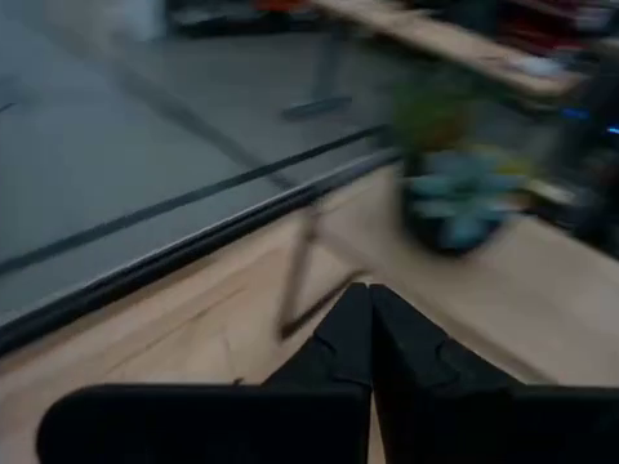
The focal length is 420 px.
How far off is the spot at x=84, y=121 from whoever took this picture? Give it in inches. Around 90.2 in
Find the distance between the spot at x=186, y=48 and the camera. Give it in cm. Around 340.8 cm
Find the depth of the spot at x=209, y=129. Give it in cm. Around 247.9 cm
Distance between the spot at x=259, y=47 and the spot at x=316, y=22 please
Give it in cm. Around 67.4 cm
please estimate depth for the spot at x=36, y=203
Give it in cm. Around 175.1 cm
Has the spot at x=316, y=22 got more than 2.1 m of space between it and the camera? Yep
